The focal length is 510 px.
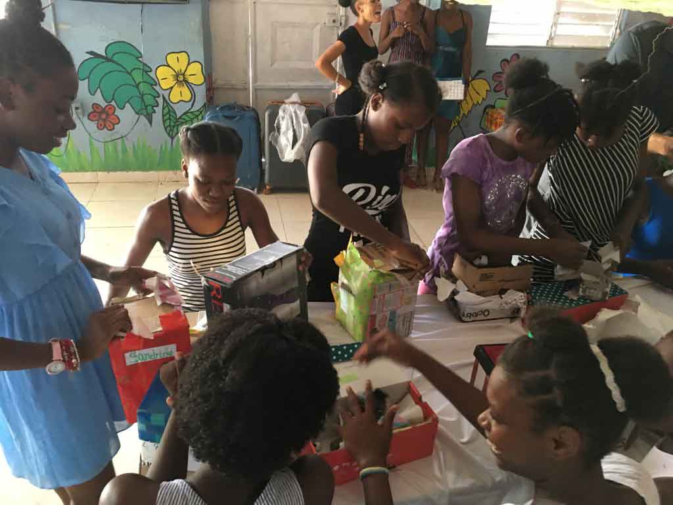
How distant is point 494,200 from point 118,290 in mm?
1201

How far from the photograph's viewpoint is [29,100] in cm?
101

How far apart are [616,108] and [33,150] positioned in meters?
1.68

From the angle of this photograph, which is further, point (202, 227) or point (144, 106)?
point (144, 106)

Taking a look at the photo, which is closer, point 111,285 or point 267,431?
point 267,431

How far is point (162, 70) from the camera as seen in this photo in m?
4.45

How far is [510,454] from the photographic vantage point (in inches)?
36.4

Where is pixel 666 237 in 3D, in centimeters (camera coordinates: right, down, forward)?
(124, -6, 190)

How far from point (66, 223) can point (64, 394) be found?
39cm

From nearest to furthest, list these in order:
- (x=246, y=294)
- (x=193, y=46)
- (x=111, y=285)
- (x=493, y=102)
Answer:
(x=246, y=294)
(x=111, y=285)
(x=193, y=46)
(x=493, y=102)

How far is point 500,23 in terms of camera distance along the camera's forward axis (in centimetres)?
506

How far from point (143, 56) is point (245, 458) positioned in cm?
439

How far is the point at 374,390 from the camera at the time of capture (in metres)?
1.10

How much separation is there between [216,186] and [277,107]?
3.29 m

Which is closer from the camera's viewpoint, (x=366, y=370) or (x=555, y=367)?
(x=555, y=367)

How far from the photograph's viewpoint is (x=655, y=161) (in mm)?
2414

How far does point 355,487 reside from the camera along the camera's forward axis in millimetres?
1014

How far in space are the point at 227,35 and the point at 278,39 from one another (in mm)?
470

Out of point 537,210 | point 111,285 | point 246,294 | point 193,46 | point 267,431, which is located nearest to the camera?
point 267,431

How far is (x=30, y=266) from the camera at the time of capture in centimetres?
105

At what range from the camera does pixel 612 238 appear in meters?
1.84

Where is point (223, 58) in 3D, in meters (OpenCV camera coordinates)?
(-1.07, -1.82, 4.75)

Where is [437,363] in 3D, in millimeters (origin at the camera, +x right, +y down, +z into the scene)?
(244, 269, 1222)
